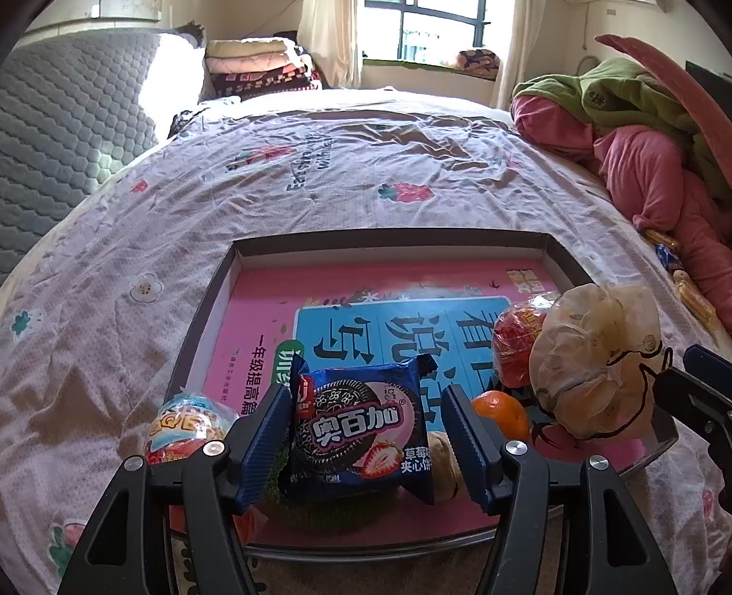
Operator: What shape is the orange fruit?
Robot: It is round.
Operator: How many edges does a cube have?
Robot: A cube has 12 edges.
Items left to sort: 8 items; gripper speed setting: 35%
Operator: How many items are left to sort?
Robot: There are 8 items left to sort.
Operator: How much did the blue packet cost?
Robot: I can't tell its price from the photo.
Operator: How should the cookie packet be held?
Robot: Gently, so the contents don't break.
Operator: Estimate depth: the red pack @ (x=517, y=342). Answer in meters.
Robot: 0.153 m
